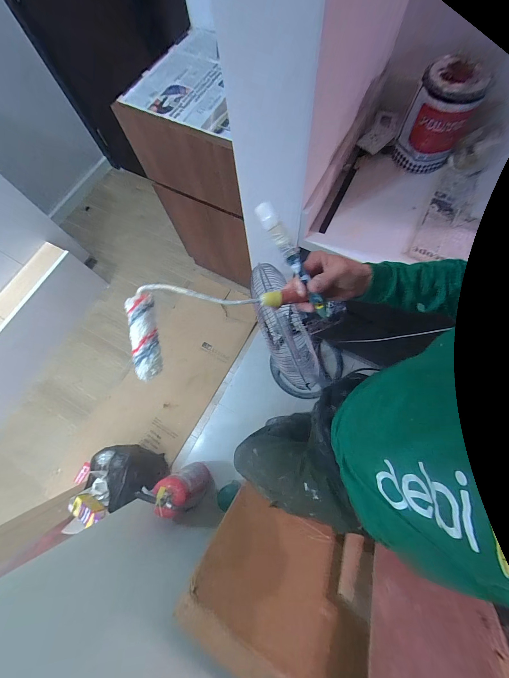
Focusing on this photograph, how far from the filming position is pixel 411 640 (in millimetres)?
616

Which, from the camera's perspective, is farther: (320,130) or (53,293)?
(53,293)

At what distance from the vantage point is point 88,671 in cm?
55.1

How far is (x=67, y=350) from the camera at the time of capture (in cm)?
166.6

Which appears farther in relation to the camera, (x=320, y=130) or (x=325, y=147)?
(x=325, y=147)

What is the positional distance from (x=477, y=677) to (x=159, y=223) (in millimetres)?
2472

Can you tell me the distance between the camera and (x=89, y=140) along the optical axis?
1924 mm

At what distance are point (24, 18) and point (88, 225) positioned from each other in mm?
993

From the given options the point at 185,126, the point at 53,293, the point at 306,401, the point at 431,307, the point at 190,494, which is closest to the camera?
the point at 431,307

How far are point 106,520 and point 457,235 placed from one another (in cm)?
143.1

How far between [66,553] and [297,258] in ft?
3.320

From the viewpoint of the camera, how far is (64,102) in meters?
1.661

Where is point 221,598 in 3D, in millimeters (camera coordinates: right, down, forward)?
(-76, 617, 627)

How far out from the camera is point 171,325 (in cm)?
162.6

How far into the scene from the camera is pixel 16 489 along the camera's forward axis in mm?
1688

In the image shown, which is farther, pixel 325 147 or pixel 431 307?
pixel 325 147

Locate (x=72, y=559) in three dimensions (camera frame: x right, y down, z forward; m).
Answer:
(-0.510, 0.619, 0.746)

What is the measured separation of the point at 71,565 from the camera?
0.731m

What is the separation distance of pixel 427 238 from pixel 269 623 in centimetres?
108.3

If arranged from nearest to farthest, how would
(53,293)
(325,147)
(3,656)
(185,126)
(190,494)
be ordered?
1. (3,656)
2. (185,126)
3. (325,147)
4. (190,494)
5. (53,293)

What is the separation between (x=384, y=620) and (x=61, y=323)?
2046mm

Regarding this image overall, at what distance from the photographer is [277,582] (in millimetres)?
721

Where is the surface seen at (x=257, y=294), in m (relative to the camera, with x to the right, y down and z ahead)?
(0.014, -0.159, 0.889)
